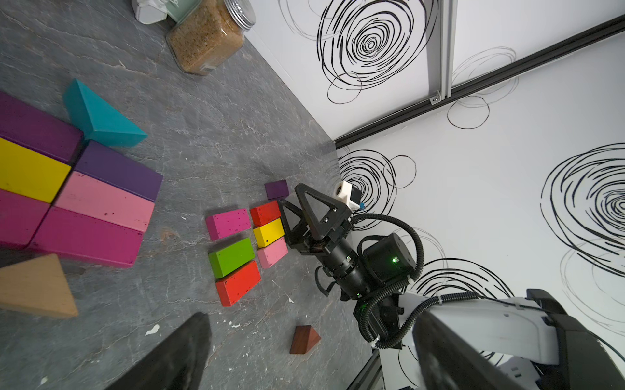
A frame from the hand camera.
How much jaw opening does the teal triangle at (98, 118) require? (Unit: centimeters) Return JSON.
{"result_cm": 3.3}
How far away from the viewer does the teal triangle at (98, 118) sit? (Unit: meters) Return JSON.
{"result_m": 0.177}
